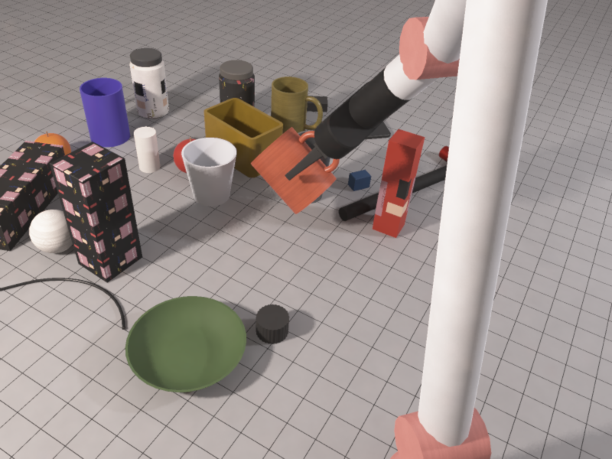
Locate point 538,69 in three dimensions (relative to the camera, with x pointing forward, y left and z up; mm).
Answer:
(1493, -619, 425)

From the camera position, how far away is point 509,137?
0.374m

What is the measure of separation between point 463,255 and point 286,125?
0.757 metres

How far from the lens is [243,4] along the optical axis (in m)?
1.723

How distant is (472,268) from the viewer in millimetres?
421

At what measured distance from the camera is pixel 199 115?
3.959 feet

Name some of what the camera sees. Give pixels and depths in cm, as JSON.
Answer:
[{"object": "box", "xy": [397, 182], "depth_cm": 87.6}, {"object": "jar", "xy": [237, 81], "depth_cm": 112.0}]

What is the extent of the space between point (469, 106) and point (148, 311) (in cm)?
53.3

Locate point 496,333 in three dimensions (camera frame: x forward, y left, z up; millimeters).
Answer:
(802, -273, -148)

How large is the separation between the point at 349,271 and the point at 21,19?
4.090 feet

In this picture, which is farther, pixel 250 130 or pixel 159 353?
pixel 250 130

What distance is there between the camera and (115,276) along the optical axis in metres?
0.836

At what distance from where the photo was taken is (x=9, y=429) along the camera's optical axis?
2.125ft

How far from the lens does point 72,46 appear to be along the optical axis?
4.672 ft

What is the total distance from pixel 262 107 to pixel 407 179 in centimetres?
50.0

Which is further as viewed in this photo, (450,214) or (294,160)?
(294,160)

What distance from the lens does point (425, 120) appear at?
49.24 inches

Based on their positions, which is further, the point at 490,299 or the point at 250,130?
the point at 250,130
